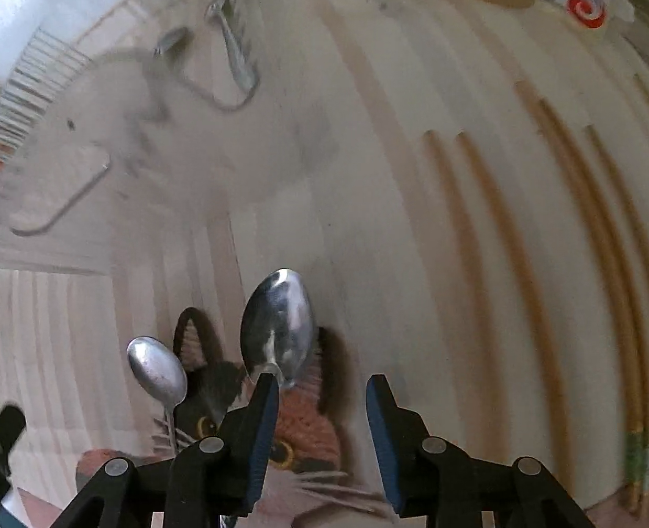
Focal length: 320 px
> Please give distance of the table at <429, 260> from the point at <297, 316>. Roughly is fine.
Approximately 5cm.
> Compute the depth of the point at <73, 324> in camera coordinates. Roughly is fine.
Approximately 16cm.
> So how far away from us is the table at <429, 260> in this picture? Roughly is fine.
Approximately 11cm.
> Tell me the distance from the viewpoint to the spoon at <279, 325>. Roughly is fine.
Approximately 11cm.
> please estimate depth for the point at <317, 444>
Roughly is fine.
Approximately 11cm.
> Tell me the distance from the viewpoint to the point at <303, 227>. Roughly is fine.
Approximately 13cm.
> What's the distance between the spoon at <279, 325> and the point at <317, 444>? Roughly is fine.
Approximately 5cm.
